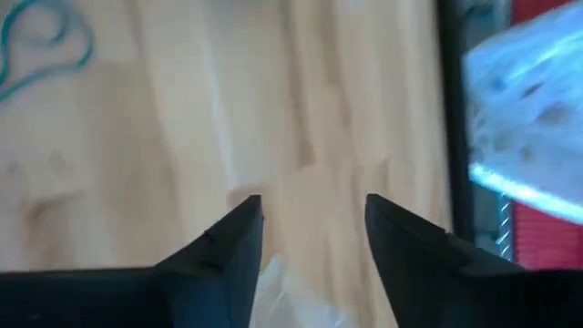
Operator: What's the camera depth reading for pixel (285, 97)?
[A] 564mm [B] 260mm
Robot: [B]
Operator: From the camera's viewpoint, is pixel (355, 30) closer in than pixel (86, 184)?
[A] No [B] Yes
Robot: [A]
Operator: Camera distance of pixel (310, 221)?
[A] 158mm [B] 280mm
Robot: [B]
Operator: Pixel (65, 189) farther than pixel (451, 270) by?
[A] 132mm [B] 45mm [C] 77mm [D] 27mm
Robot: [A]
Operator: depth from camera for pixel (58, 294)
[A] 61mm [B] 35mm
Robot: [B]
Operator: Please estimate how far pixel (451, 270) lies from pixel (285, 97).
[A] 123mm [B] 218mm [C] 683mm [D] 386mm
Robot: [B]
